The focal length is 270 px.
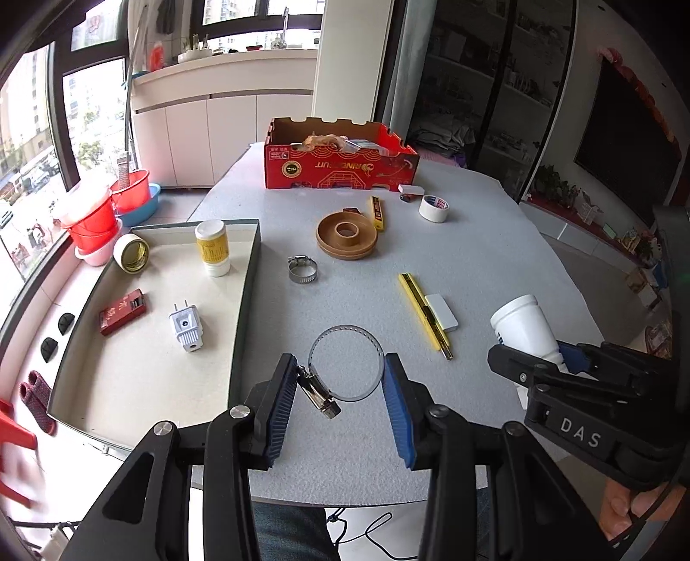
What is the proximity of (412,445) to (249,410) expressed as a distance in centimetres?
5.3

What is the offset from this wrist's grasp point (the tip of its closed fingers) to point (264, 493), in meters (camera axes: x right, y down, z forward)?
(-0.058, 0.122, 0.029)

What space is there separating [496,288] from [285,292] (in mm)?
302

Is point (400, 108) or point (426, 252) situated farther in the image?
point (400, 108)

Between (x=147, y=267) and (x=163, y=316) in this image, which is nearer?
(x=163, y=316)

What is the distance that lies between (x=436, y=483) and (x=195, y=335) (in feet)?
0.77

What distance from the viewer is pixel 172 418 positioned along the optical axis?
0.18 metres

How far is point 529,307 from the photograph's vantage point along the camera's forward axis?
0.14 meters

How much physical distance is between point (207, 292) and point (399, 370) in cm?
24.9

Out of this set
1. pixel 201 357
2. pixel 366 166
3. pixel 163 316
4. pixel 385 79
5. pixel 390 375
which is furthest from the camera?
pixel 385 79

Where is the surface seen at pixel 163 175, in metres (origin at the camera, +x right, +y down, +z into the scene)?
(-1.118, -0.761, 1.295)

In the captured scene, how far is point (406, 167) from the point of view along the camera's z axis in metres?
0.46

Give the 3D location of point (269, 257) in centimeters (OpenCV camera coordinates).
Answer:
(-9.0, -4.8, 33.3)

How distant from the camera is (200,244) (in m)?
0.26

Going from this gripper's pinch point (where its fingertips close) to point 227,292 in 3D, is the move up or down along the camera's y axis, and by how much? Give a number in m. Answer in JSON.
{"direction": "up", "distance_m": 0.038}

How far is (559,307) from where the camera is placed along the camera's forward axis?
344mm

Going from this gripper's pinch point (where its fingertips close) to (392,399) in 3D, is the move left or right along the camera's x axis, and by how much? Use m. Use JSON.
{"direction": "right", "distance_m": 0.021}

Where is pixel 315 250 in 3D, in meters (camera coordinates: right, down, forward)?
(-0.030, -0.059, 0.351)

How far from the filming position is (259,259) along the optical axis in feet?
1.08

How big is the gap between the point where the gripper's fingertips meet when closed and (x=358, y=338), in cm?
14.1

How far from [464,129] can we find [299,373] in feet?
4.58

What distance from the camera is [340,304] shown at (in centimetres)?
29.6

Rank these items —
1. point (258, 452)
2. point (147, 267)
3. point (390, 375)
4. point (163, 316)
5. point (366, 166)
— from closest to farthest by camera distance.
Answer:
point (258, 452) → point (390, 375) → point (163, 316) → point (147, 267) → point (366, 166)

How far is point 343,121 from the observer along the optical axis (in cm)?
57.3

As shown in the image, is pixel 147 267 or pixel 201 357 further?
pixel 147 267

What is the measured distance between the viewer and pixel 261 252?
1.110 feet

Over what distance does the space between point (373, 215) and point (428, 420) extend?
1.254ft
